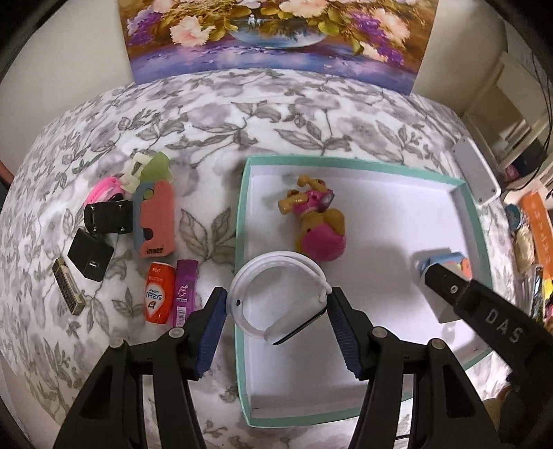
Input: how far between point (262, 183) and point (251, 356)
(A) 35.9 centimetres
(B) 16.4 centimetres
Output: B
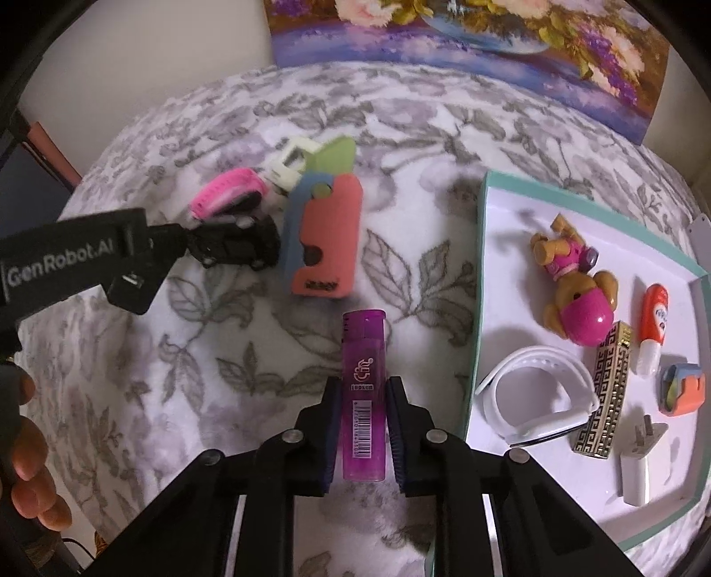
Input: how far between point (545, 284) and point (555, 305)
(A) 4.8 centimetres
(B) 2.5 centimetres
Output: B
